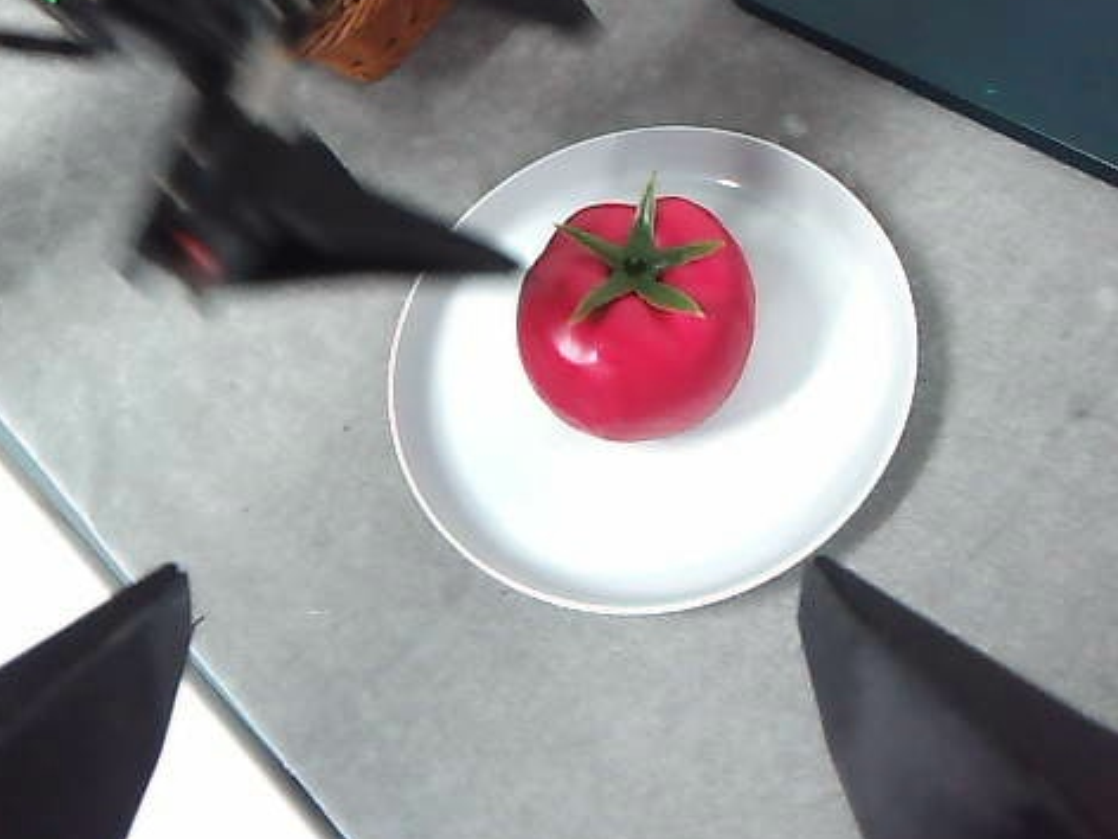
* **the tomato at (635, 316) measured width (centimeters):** 8
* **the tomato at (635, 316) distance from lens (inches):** 13
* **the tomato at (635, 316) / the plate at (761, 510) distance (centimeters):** 8
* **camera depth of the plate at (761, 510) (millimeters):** 349
